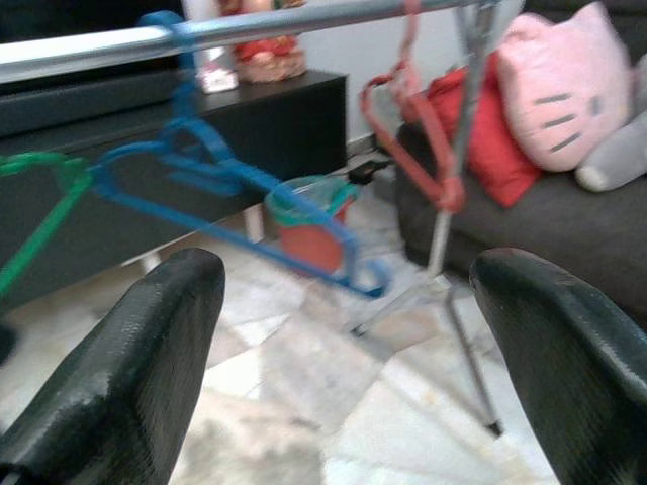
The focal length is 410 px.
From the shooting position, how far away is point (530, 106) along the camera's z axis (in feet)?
2.864

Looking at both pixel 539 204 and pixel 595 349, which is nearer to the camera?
pixel 595 349

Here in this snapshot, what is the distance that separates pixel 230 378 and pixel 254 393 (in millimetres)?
79

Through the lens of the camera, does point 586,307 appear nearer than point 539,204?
Yes

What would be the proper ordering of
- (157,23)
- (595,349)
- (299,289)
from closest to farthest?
1. (595,349)
2. (157,23)
3. (299,289)

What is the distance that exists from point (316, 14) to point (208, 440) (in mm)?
869

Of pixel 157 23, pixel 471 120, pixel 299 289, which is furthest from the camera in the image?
pixel 299 289

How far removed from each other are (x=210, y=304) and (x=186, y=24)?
0.971ft

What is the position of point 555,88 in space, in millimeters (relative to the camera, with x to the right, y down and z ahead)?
(481, -324, 859)

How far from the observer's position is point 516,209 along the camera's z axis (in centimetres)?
99.1

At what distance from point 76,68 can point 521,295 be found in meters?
0.310

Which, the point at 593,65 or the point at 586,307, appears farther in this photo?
the point at 593,65

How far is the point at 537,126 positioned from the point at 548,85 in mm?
87

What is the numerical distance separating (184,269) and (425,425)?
0.957m

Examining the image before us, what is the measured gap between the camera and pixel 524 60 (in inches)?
34.37

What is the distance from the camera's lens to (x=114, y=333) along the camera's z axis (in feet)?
0.204

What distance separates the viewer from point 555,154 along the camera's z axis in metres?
0.884

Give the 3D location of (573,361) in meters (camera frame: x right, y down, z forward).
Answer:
(0.040, 0.019, 0.066)

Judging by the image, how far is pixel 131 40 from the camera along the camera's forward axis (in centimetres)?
28.8

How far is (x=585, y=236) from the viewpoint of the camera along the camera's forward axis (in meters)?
0.903

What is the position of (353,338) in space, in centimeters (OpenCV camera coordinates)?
(7.0, 26.8, 112.0)

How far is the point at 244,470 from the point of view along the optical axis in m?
0.843

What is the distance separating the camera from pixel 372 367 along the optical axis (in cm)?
104.4
